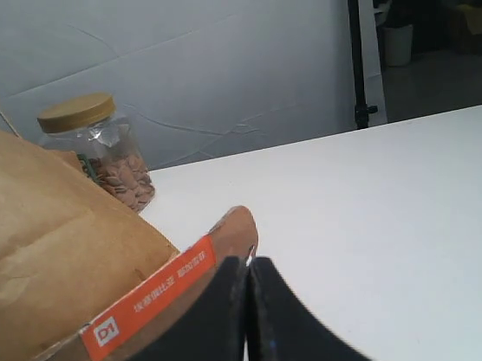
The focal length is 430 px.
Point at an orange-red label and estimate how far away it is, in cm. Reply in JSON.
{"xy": [151, 299], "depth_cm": 18.3}
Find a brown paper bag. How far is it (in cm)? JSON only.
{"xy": [35, 225], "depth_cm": 29.4}
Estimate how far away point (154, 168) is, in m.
1.02
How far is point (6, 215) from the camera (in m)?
0.28
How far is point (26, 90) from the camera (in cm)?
92.5
